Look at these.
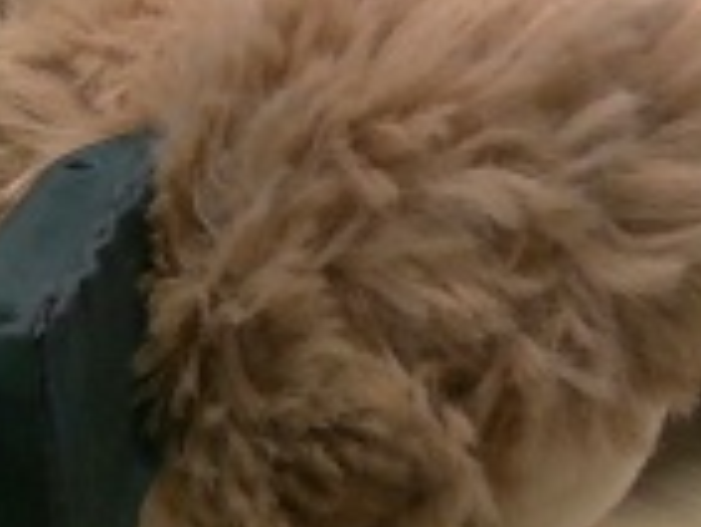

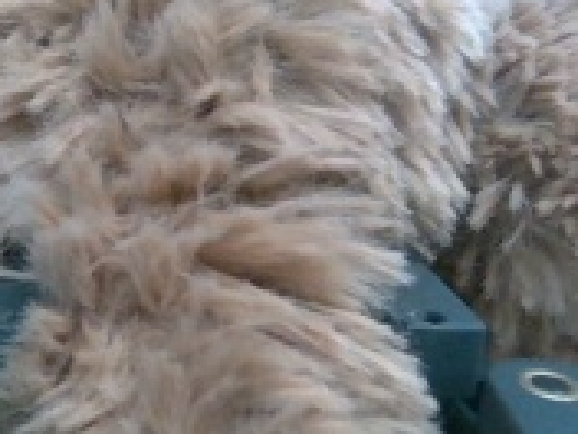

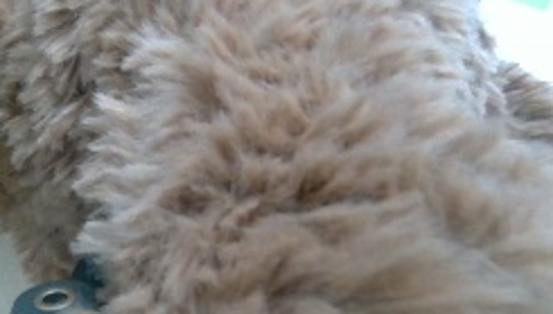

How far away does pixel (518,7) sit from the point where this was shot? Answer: 0.442m.
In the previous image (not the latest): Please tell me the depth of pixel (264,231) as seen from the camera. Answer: 0.075m.
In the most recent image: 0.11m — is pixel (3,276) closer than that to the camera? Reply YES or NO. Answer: NO.
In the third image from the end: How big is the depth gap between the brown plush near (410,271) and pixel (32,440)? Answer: 0.021m.
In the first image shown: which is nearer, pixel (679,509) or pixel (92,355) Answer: Pixel (92,355).
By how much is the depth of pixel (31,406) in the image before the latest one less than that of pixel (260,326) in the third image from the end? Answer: 0.024m.
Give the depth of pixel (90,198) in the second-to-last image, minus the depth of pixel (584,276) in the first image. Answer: -0.022m.
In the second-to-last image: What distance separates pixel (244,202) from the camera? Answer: 0.078m.
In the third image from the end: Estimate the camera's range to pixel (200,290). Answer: 0.092m.
